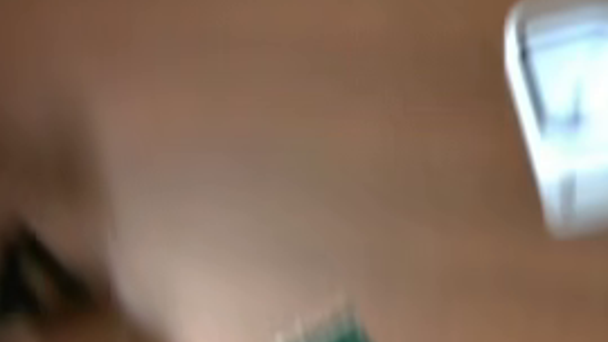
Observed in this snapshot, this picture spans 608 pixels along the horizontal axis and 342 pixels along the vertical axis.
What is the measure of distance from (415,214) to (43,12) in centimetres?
49.1

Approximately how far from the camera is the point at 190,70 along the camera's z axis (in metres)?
0.688

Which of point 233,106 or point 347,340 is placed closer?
point 347,340

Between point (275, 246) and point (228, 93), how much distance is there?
0.167 metres

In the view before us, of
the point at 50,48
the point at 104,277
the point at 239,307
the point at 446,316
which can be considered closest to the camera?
the point at 446,316

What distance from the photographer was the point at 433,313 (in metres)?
0.475

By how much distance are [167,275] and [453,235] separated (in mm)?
212

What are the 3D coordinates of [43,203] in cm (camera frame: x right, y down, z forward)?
(-20.5, 2.6, 65.4)

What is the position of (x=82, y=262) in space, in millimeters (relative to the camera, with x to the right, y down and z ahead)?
(-162, 68, 604)

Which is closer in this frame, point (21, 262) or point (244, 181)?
point (21, 262)

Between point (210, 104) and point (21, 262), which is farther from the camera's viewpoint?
point (210, 104)

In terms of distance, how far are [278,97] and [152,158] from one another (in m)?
0.114

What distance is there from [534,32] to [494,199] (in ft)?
0.398

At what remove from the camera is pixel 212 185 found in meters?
0.603

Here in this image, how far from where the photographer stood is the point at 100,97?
708mm

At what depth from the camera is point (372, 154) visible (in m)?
0.564

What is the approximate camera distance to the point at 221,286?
54.5 centimetres

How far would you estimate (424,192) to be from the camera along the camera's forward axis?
0.529 m

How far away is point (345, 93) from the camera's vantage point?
60.9 cm

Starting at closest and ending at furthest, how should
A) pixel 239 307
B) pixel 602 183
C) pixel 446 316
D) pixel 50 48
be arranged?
pixel 602 183
pixel 446 316
pixel 239 307
pixel 50 48

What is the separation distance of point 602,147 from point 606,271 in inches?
3.24

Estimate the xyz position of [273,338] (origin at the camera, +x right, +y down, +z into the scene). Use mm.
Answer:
(-17, 112, 507)

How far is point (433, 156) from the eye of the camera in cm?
54.3
